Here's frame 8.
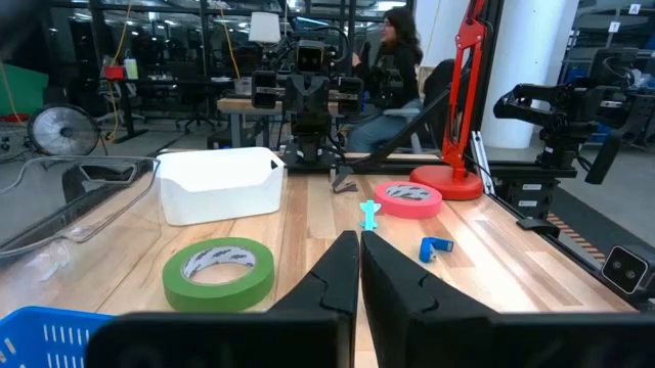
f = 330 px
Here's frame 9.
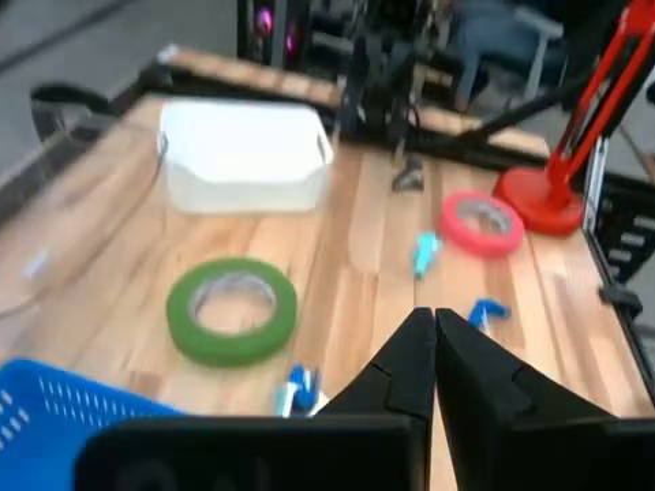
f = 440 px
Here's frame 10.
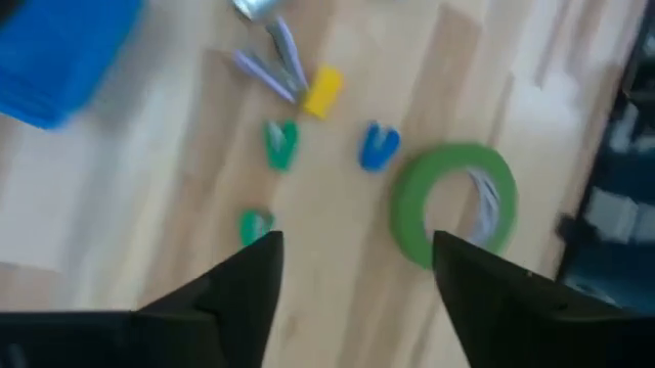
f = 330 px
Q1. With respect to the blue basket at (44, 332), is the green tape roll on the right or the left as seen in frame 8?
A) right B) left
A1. A

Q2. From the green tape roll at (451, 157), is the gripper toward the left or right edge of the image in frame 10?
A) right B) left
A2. B

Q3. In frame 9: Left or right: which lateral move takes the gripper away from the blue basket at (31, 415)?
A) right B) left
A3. A

